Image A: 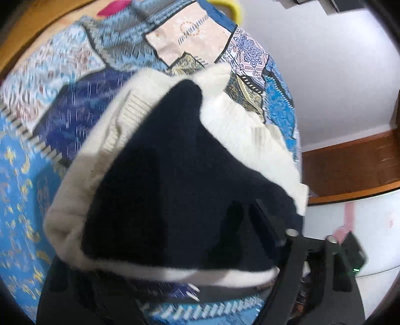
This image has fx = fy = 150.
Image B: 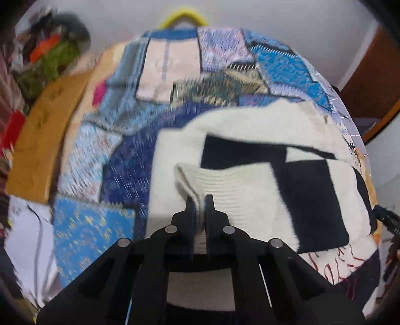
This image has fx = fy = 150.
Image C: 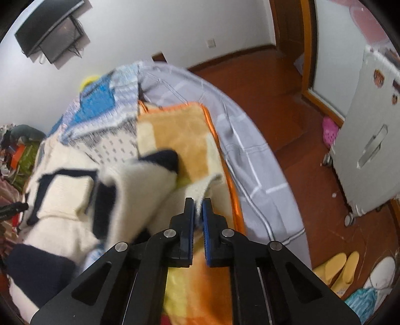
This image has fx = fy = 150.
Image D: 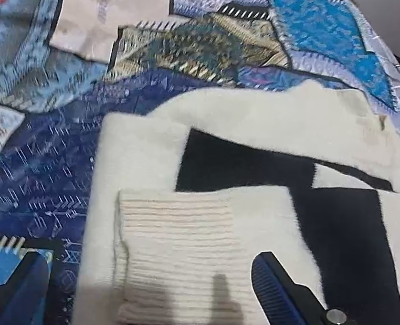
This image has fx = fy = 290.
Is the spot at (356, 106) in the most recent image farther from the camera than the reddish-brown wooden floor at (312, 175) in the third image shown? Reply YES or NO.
NO
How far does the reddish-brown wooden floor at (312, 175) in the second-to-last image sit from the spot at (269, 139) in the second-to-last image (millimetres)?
313
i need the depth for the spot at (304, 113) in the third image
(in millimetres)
788
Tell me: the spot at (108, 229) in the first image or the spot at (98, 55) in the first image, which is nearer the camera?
spot at (108, 229) in the first image
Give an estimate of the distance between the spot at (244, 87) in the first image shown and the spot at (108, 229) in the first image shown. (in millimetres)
383
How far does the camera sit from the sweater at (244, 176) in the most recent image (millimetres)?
199
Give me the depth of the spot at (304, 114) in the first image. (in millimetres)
1505
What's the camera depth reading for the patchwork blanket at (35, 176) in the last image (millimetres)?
208
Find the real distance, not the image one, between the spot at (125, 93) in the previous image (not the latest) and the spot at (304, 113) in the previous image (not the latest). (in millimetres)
1016
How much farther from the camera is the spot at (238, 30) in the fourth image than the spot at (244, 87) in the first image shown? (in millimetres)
51
